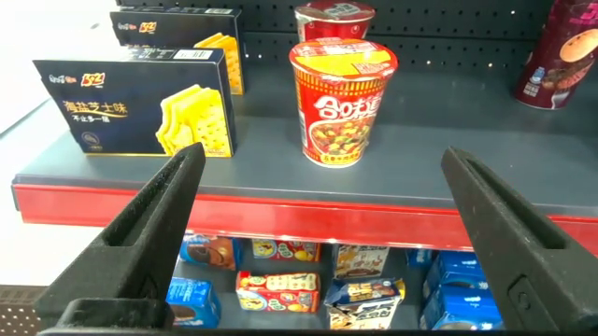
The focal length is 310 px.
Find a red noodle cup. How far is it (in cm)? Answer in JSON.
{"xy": [329, 18], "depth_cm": 33.9}
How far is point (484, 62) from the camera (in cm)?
45.0
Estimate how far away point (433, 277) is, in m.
0.560
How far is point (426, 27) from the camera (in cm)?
42.7
